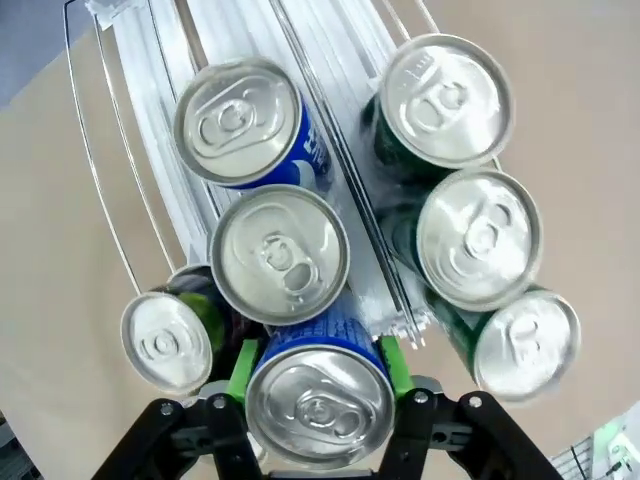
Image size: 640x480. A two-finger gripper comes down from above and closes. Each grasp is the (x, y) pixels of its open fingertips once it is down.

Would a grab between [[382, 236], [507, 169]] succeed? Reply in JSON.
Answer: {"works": true}

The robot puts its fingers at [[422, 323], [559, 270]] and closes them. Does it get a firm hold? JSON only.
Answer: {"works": true}

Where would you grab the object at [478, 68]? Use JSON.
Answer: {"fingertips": [[374, 279], [541, 195]]}

